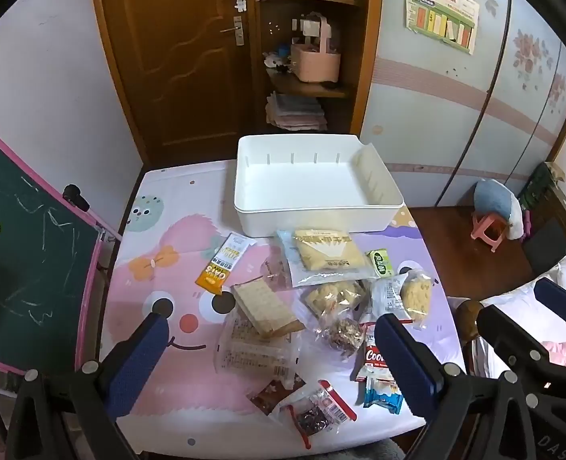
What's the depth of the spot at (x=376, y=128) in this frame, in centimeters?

Close to 97.6 centimeters.

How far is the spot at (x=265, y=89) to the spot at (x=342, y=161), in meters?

About 1.024 meters.

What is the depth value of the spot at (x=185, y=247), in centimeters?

Roughly 45.6 centimeters from the viewpoint.

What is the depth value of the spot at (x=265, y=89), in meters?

Approximately 1.338 meters.

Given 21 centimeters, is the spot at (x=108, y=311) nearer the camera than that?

No.

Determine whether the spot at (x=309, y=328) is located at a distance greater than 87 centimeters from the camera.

No.

